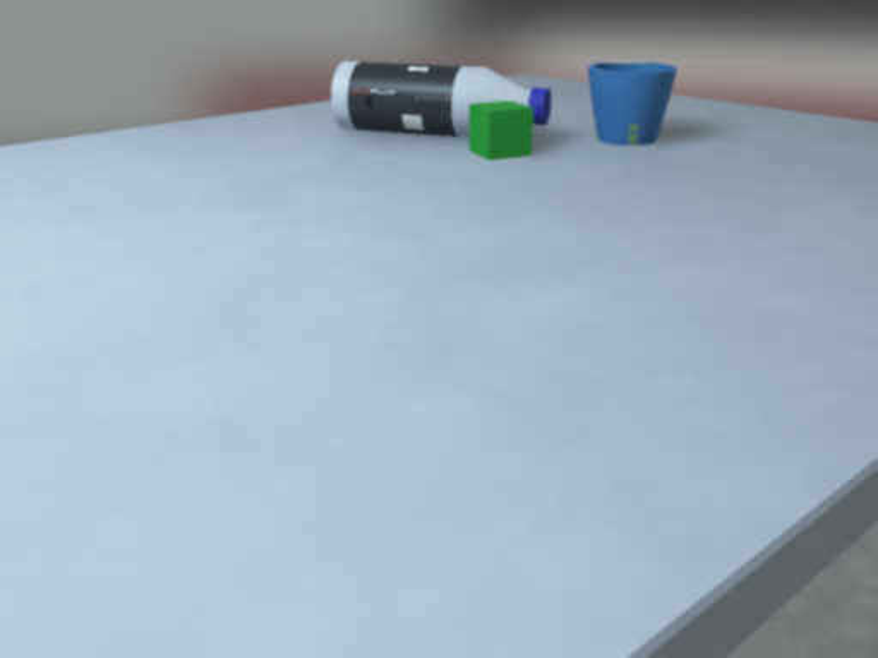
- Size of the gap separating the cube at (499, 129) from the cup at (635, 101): 2.8 inches
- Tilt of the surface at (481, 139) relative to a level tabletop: 90°
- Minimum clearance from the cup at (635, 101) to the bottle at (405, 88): 1.3 inches
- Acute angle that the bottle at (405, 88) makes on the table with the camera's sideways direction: 19°
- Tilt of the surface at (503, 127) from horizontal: 90°
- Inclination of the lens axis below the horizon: 23°
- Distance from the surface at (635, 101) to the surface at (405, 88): 7.5 inches
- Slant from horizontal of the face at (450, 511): 0°
